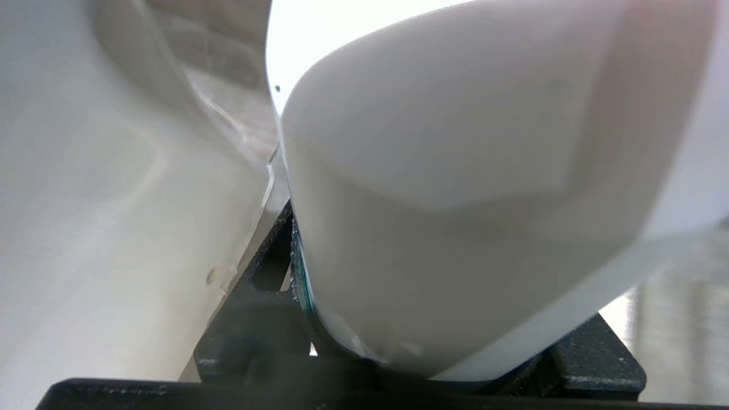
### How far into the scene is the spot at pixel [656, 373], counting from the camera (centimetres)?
About 34.4 centimetres from the camera.

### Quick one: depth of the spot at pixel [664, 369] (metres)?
0.347 metres, roughly.

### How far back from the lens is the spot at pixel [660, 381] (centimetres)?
Maybe 34.2 centimetres.

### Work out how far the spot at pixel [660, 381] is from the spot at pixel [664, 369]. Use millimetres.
13 millimetres

